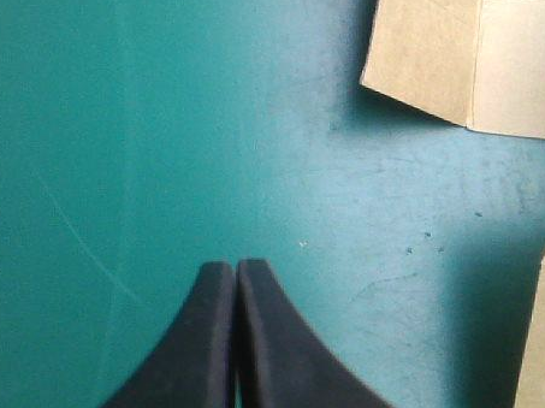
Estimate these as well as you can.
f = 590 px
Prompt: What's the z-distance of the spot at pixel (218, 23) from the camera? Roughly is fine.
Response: Estimated at 14 in.

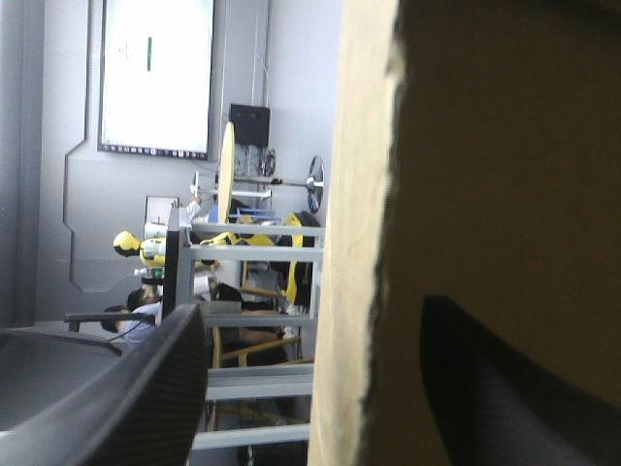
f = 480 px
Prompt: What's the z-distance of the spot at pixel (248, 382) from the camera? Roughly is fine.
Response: Estimated at 76 in.

